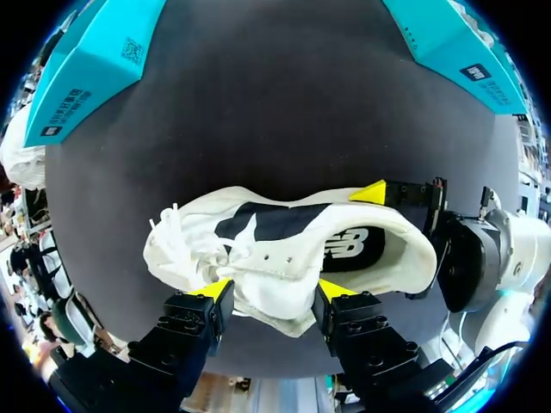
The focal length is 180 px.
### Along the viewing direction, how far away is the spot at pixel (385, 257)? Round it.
Around 15 cm.

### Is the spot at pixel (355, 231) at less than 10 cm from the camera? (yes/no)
No.

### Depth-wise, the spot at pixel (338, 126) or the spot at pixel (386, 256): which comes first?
The spot at pixel (386, 256).

